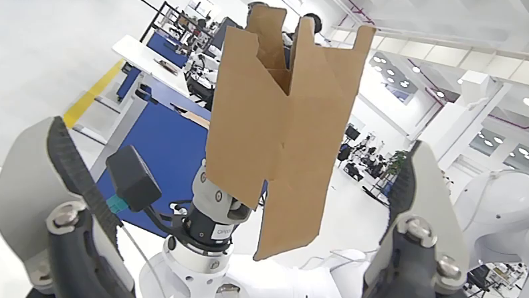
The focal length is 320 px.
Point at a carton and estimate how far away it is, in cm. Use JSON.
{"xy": [289, 116], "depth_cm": 24.8}
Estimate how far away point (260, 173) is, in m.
0.279
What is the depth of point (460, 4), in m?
4.811
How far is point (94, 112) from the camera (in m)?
2.671
